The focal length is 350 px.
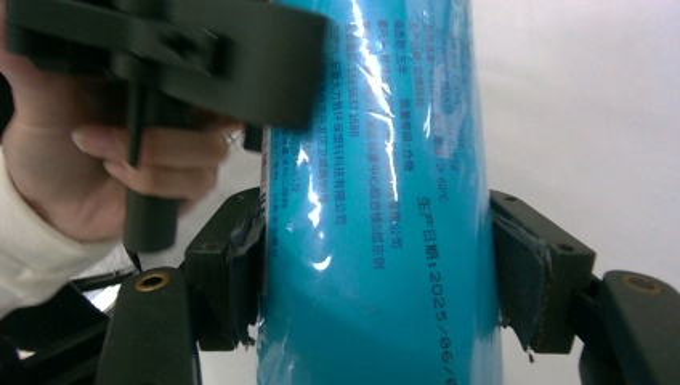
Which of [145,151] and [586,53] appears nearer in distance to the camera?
[145,151]

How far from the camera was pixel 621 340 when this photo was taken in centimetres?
5.2

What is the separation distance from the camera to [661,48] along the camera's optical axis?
0.208 metres

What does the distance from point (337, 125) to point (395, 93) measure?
1.3 cm

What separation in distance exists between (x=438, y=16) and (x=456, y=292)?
58 millimetres

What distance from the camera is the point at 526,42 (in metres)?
0.251

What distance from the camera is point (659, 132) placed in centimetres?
18.3

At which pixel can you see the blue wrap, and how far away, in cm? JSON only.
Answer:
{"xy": [377, 241], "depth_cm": 6.7}

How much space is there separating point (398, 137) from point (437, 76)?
1.6cm

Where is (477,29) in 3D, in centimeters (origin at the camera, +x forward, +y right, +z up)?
(27.8, 11.0, 13.0)

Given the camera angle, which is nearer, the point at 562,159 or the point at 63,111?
the point at 63,111

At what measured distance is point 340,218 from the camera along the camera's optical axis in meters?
0.069

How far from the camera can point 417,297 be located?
0.213 feet

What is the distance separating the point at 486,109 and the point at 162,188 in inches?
7.91

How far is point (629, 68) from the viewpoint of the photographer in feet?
0.686

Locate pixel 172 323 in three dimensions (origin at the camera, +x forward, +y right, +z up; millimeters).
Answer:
(53, -26, -20)

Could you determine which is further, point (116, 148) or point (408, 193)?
point (116, 148)

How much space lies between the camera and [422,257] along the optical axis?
66mm
